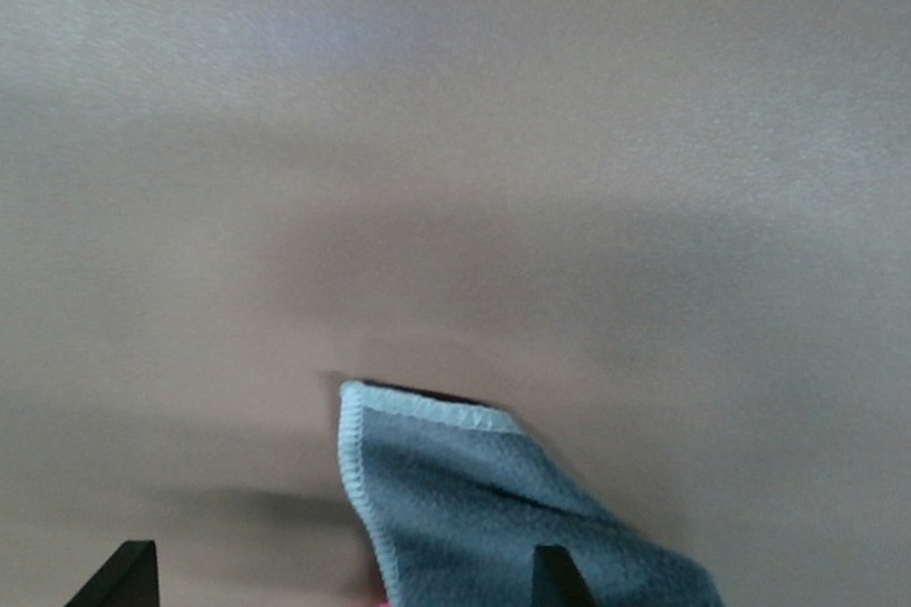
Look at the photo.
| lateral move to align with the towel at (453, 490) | 0.03 metres right |
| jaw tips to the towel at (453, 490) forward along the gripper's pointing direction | 0.01 metres |
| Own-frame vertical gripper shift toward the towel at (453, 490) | up |
